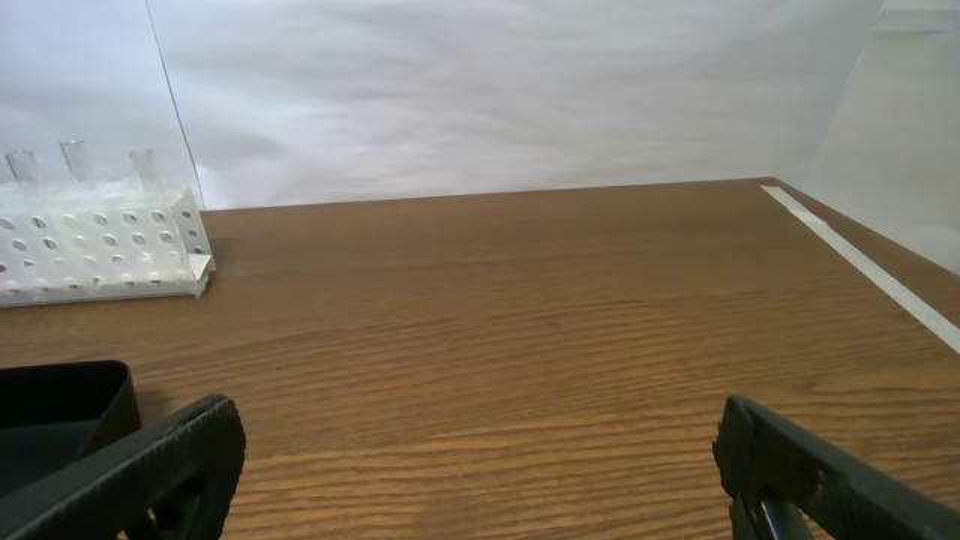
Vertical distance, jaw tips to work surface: 0.174m.
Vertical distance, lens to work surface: 0.250m.
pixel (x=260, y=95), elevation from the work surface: 0.132m.
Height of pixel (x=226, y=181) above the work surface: 0.035m.
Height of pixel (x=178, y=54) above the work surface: 0.175m.
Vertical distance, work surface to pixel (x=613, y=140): 0.065m.
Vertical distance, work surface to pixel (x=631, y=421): 0.000m.
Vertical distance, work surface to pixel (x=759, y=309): 0.000m.
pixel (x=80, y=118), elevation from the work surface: 0.114m.
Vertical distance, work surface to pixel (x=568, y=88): 0.131m.
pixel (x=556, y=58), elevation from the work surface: 0.165m.
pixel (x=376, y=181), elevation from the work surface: 0.025m.
